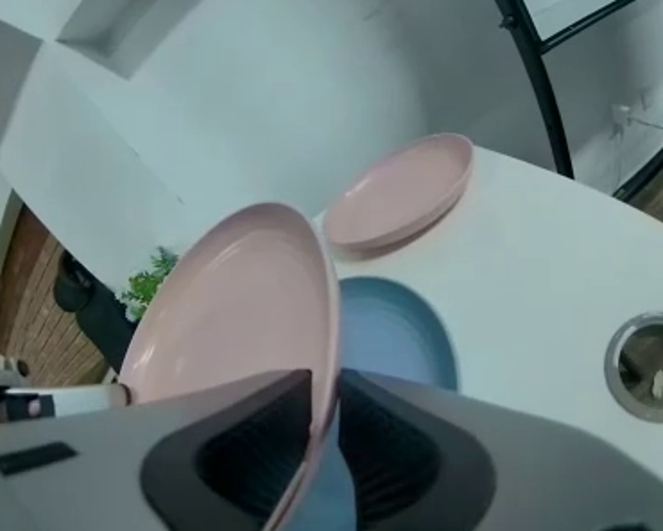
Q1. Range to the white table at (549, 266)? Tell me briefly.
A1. Depth: 18.6 cm.

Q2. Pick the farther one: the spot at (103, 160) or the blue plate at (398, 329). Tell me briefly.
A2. Probably the spot at (103, 160).

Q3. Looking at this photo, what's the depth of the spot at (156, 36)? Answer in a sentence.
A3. I'd estimate 47.9 cm.

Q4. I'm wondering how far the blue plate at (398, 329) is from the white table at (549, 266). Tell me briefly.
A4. ~13.5 cm

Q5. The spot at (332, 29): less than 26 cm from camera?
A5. no

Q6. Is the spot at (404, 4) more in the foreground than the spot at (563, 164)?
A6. no

